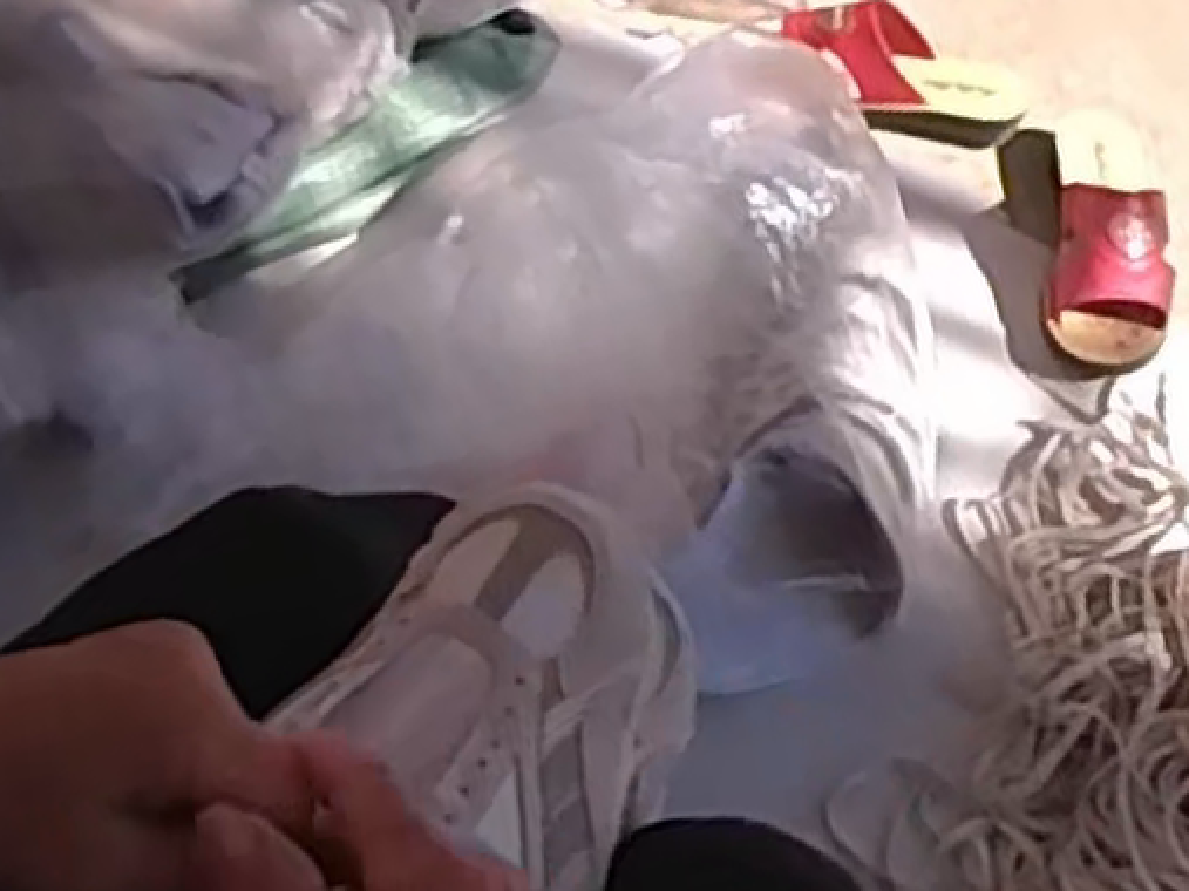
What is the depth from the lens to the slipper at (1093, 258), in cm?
114.9
